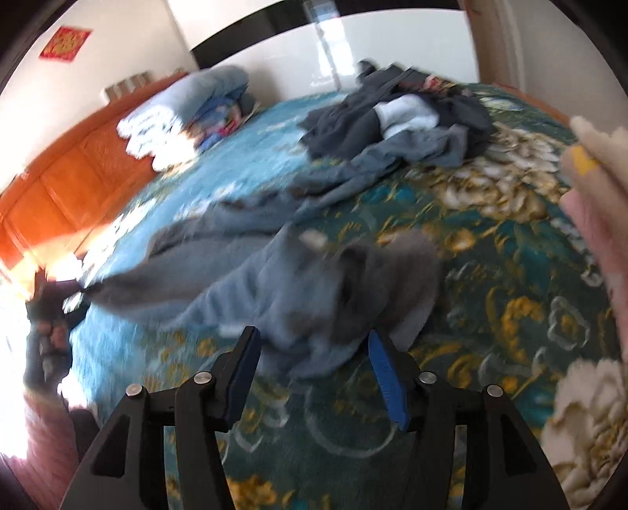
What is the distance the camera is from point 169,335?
0.260m

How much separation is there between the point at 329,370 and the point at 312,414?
3.8 centimetres

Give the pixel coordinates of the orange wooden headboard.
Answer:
(78, 172)

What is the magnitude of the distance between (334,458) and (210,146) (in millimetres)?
1327

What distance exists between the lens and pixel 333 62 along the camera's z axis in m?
1.214

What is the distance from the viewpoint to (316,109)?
552mm

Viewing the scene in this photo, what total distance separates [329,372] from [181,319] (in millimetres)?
178

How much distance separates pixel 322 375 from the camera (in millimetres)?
177

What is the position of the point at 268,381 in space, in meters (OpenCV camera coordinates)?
(-0.038, 0.093, 0.186)

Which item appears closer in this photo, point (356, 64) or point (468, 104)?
point (468, 104)

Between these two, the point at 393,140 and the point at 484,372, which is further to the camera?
the point at 393,140

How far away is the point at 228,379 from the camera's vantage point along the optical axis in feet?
0.246

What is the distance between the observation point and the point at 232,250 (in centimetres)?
28.7

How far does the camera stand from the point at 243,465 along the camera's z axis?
0.139 metres

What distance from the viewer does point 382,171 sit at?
324 millimetres

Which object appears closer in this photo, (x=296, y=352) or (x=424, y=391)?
(x=424, y=391)

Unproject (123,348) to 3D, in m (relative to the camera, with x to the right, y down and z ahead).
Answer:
(-0.295, 0.121, 0.276)

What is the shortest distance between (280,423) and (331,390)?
0.159 feet
